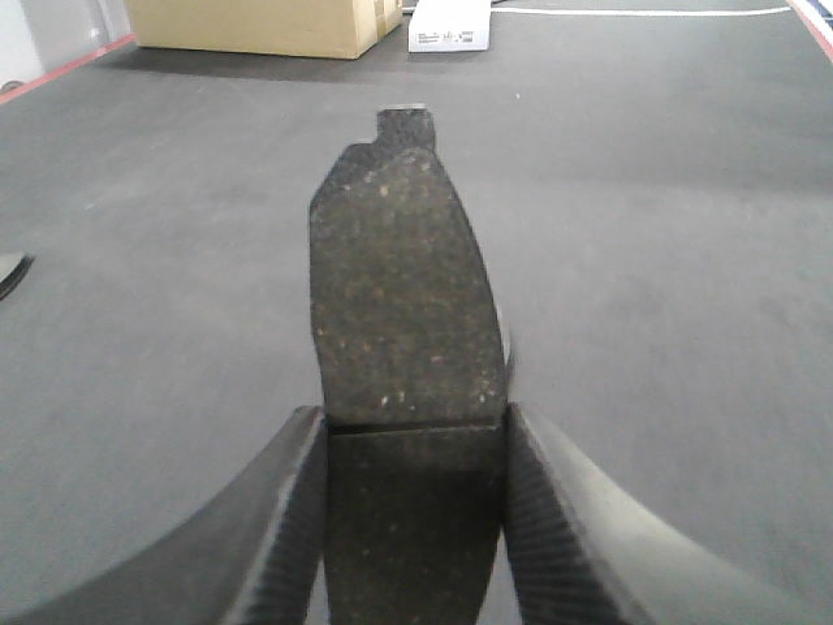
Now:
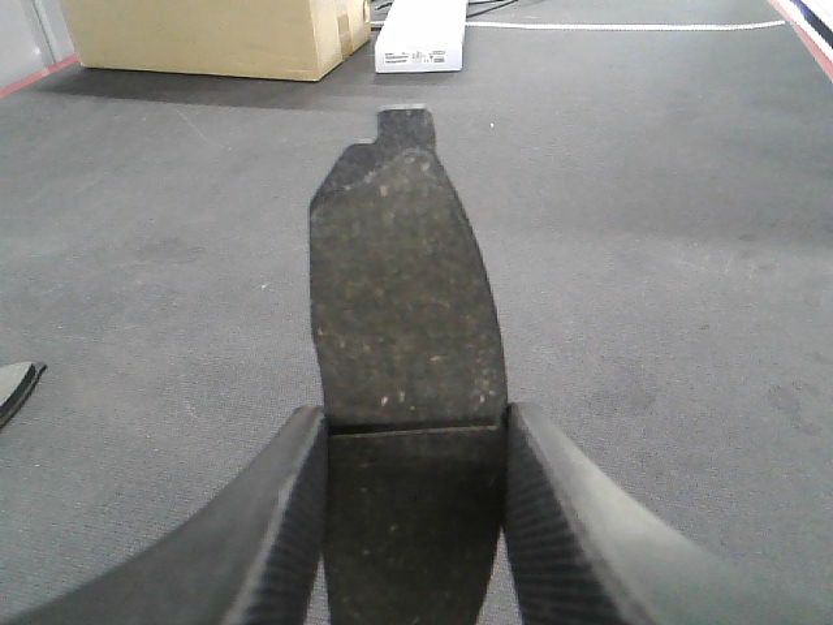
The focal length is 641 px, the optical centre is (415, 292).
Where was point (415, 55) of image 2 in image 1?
[446, 35]
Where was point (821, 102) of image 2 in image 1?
[821, 77]
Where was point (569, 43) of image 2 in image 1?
[588, 26]
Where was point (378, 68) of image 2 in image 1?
[411, 48]
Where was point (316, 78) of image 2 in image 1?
[355, 56]
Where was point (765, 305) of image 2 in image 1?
[760, 238]
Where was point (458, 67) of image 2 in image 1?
[485, 46]
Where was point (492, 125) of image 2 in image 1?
[518, 96]
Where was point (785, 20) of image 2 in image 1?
[790, 6]
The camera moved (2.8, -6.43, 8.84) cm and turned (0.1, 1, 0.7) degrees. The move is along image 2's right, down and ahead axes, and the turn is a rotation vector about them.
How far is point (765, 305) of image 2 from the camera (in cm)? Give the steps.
Same point in image 1: (760, 238)
Lens distortion: small
Corrected for the turn = (760, 238) rotated by (-0.1, -1, -0.7) degrees = (745, 236)
Disparity in y = 236 − 305 = -69 px
Pixels from centre = 236 − 292 = -56 px
Depth = (focal length × move down − pixels from centre × move ahead) ÷ disparity = (641 × (-6.43) − (-56) × 8.84) ÷ (-69) = (-4121.63 − (-495.04)) ÷ (-69) = -3626.59 ÷ (-69) = 52.6 cm
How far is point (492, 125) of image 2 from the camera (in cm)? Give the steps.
Same point in image 1: (518, 96)
Lens distortion: small
Corrected for the turn = (518, 96) rotated by (-0.1, -1, -0.7) degrees = (504, 97)
Disparity in y = 97 − 125 = -28 px
Pixels from centre = 97 − 292 = -195 px
Depth = (focal length × move down − pixels from centre × move ahead) ÷ disparity = (641 × (-6.43) − (-195) × 8.84) ÷ (-28) = (-4121.63 − (-1723.8)) ÷ (-28) = -2397.83 ÷ (-28) = 85.6 cm
